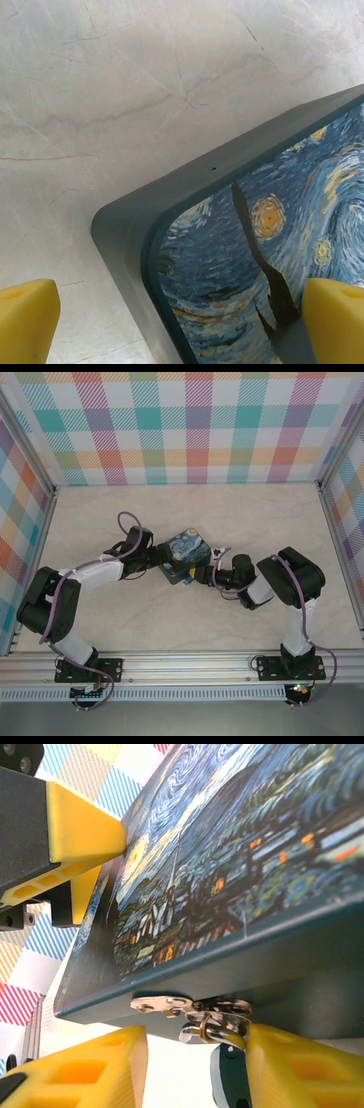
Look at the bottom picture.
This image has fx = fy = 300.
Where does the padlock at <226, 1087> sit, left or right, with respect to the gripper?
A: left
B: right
B
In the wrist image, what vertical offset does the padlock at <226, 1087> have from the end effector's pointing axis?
Down 19 millimetres.
